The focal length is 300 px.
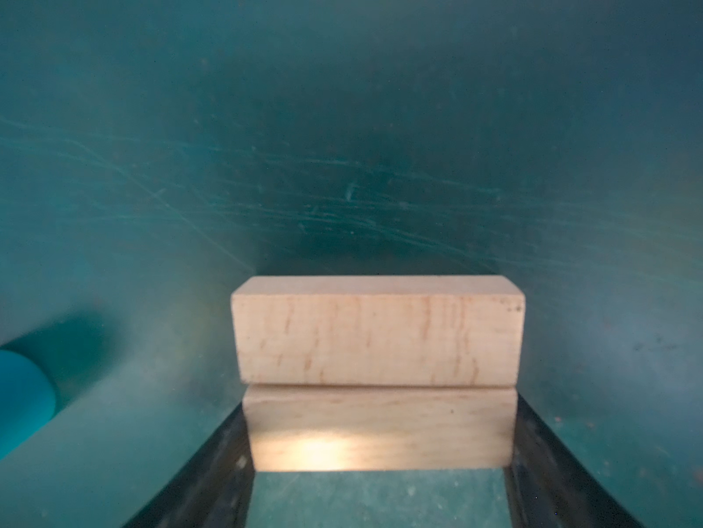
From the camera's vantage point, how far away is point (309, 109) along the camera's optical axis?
0.078 meters

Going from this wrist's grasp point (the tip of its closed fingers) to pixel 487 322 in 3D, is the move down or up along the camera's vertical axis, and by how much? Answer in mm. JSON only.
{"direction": "up", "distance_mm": 30}

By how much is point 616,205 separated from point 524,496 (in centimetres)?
7.8

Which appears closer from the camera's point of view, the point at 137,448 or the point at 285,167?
the point at 285,167

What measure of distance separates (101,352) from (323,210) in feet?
0.290

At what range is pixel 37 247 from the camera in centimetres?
9.7

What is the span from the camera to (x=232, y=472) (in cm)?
8.5

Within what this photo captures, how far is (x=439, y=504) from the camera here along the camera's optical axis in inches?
4.38

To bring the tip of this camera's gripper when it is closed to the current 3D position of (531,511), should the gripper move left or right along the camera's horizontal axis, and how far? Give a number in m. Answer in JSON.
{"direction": "right", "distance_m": 0.042}

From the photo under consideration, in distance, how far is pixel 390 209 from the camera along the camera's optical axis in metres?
0.083

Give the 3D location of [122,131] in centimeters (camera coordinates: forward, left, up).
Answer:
(8.5, 6.4, 3.5)

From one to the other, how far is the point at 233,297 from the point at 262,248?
0.017m

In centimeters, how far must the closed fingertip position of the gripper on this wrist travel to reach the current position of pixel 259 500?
5.8

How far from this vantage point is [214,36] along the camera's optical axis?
7.6cm

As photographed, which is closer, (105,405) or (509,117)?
(509,117)

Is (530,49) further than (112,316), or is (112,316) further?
(112,316)

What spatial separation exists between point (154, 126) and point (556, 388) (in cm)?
14.2

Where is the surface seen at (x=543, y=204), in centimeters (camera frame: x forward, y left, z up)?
(7.9, -5.4, 1.6)

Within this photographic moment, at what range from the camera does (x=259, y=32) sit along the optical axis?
0.074 m

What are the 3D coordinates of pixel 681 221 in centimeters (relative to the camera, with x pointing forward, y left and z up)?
(7.6, -9.2, 1.1)

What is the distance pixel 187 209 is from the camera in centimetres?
8.9

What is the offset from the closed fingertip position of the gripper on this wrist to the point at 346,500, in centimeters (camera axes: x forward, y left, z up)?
(1.7, 0.6, -3.7)

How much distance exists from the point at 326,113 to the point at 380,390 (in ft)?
0.234

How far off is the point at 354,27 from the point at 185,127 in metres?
0.052

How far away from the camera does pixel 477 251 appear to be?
0.276ft
